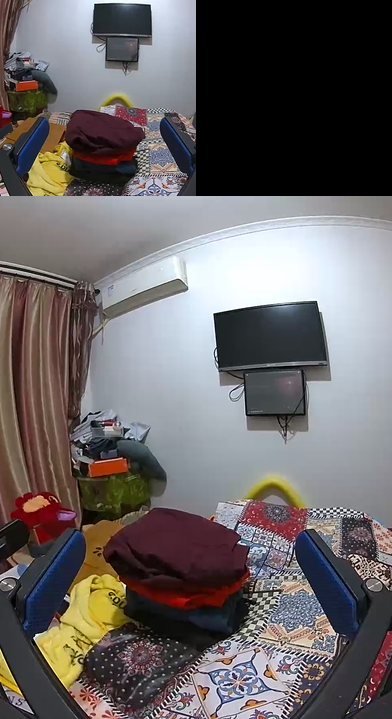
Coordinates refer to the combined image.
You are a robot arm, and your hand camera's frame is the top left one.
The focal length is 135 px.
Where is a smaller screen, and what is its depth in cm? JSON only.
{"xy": [122, 49], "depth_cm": 157.8}
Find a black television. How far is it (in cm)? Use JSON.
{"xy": [122, 19], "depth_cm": 153.6}
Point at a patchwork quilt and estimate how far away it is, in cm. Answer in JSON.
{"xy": [161, 175], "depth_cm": 39.0}
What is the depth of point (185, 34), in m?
1.505
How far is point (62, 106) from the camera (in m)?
1.859
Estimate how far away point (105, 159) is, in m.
0.391
